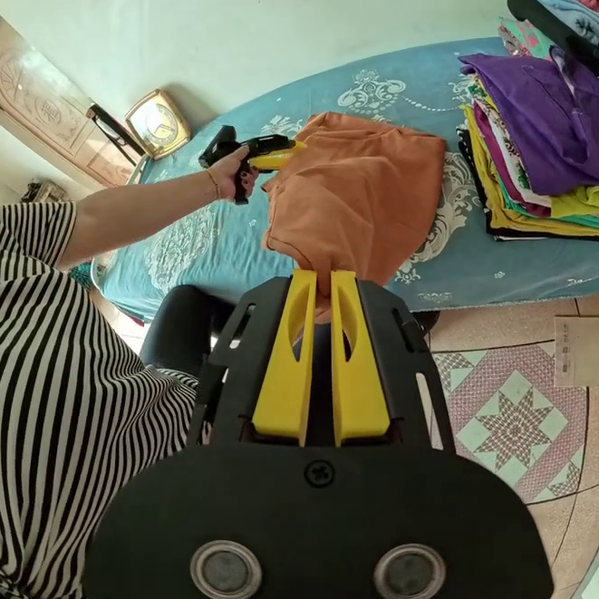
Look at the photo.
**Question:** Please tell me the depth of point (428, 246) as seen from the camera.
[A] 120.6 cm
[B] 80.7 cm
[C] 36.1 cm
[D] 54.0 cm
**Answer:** D

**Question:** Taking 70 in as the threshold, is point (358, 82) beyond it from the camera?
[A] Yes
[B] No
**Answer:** B

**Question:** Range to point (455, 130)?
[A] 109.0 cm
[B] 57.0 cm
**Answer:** B

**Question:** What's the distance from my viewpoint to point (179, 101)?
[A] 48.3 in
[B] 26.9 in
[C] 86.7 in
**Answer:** A

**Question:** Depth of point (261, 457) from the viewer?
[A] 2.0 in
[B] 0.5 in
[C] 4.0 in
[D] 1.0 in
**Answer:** A

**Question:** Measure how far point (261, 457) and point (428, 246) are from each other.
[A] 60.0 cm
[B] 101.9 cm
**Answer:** A

